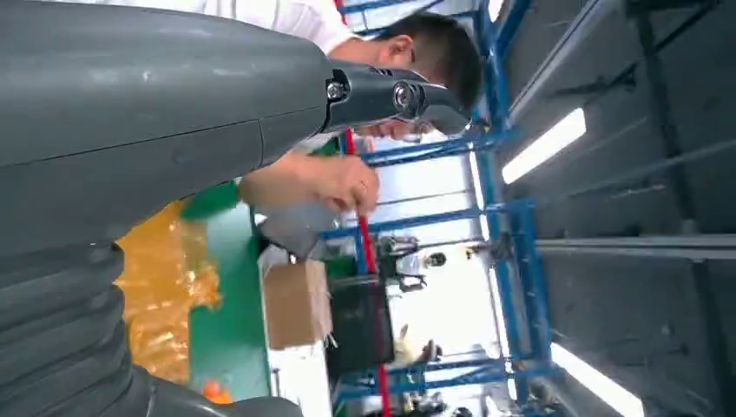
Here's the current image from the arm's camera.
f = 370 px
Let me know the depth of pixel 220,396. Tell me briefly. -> 0.567 m, roughly.
